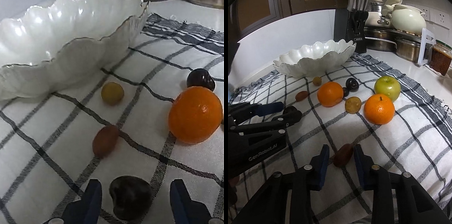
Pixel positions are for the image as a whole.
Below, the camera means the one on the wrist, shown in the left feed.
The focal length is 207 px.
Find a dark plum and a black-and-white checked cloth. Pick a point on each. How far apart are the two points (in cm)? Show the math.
Dark plum: at (130, 197), depth ~ 11.9 cm
Black-and-white checked cloth: at (10, 206), depth ~ 13.8 cm
Offset in the image plane ~ 10.1 cm
Depth offset = 13.8 - 11.9 = 1.9 cm
Straight-line distance = sqrt(offset in the image plane**2 + depth offset**2) = sqrt(10.1**2 + 1.9**2) = 10.3 cm
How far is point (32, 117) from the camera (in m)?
0.203
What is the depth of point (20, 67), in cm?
14.5
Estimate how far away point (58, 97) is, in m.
0.220
